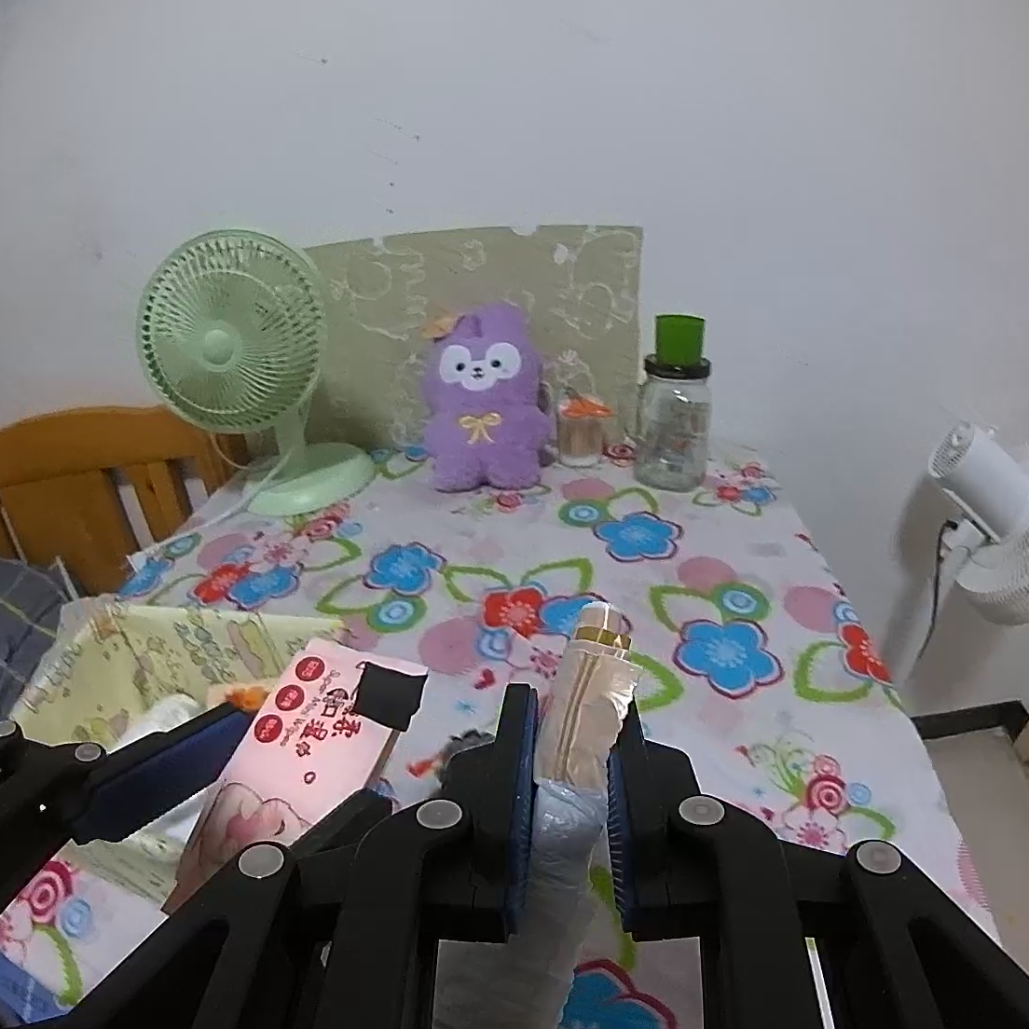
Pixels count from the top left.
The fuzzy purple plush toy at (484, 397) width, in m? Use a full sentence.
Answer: Side to side, the width of the fuzzy purple plush toy at (484, 397) is about 0.130 m.
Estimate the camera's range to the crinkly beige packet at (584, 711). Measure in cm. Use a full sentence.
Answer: Along the camera's viewing axis, the crinkly beige packet at (584, 711) is 10.4 cm out.
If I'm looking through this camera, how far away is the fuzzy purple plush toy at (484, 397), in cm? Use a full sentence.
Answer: The z-distance from the camera to the fuzzy purple plush toy at (484, 397) is 60.8 cm.
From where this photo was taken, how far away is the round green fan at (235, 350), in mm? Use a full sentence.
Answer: The camera sees the round green fan at (235, 350) at a depth of 460 mm.
